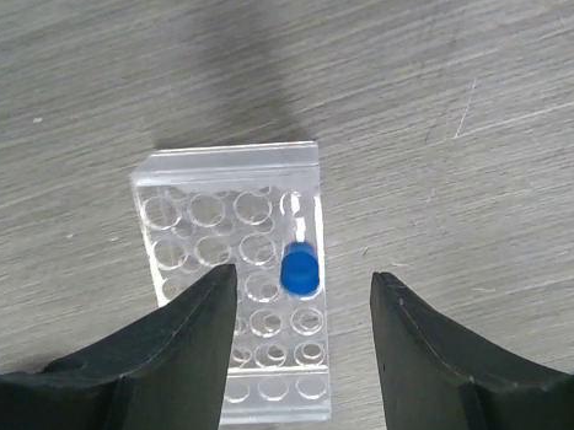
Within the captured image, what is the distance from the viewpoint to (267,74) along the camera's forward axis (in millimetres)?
209

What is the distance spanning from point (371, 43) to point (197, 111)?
8.1 centimetres

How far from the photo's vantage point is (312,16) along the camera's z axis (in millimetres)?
200

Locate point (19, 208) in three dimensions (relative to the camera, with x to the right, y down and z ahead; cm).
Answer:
(-13.0, -0.3, 23.8)

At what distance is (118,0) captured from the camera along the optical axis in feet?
0.660

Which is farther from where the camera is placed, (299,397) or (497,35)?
(299,397)

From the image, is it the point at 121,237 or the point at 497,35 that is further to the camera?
the point at 121,237

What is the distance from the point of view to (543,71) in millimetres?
203

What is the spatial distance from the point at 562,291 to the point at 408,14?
0.162 metres

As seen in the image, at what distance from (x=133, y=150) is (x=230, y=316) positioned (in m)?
0.116

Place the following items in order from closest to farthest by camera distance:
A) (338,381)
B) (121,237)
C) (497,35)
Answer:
(497,35) → (121,237) → (338,381)

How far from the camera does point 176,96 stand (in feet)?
0.705

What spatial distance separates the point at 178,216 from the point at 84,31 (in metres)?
0.087

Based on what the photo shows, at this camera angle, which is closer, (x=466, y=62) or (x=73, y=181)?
(x=466, y=62)

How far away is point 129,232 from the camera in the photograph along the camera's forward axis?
0.791ft

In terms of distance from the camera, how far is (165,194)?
21.1cm

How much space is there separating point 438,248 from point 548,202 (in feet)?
0.187

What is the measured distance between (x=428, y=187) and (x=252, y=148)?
0.084 m

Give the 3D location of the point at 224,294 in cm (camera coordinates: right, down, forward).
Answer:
(-1.7, 2.2, 13.2)

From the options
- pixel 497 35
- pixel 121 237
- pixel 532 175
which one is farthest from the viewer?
pixel 121 237

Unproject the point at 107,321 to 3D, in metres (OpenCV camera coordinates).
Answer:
(-0.096, 0.057, 0.261)

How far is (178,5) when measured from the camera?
0.659 ft

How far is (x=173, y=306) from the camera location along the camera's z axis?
11.1 centimetres
